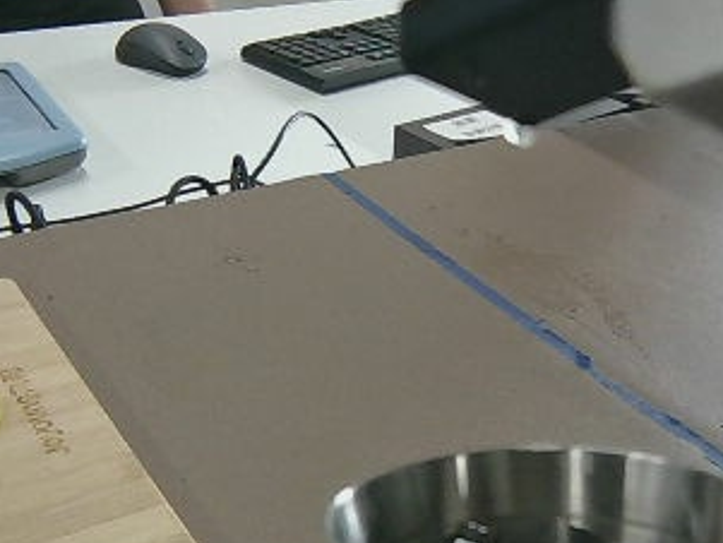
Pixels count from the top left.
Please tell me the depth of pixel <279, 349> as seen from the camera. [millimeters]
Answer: 572 mm
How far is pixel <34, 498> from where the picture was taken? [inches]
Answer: 17.2 in
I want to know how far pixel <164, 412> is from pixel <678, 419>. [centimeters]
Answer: 24.5 cm
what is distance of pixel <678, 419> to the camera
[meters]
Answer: 0.533 m
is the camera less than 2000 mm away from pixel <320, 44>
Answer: yes
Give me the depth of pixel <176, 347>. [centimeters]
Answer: 57.0 cm
